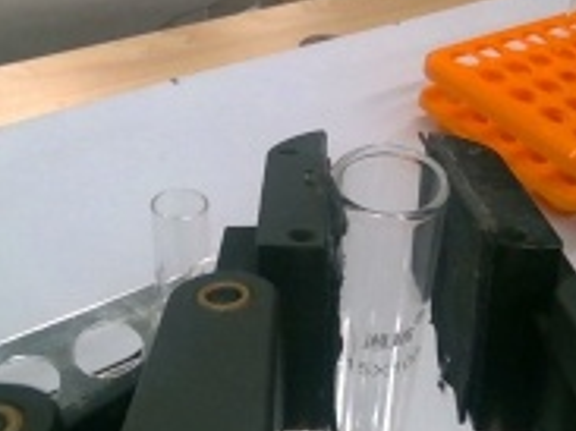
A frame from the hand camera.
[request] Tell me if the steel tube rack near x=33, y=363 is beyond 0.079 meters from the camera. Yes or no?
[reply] Yes
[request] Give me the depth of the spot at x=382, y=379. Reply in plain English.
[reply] Roughly 0.102 meters.
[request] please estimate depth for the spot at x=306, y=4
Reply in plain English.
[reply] Somewhere near 0.600 meters.
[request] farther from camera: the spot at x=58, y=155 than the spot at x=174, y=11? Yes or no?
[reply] No
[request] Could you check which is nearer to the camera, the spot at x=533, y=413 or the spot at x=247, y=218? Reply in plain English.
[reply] The spot at x=533, y=413 is nearer the lens.
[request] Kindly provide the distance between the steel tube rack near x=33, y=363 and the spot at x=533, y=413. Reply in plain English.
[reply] My estimate is 0.142 meters.
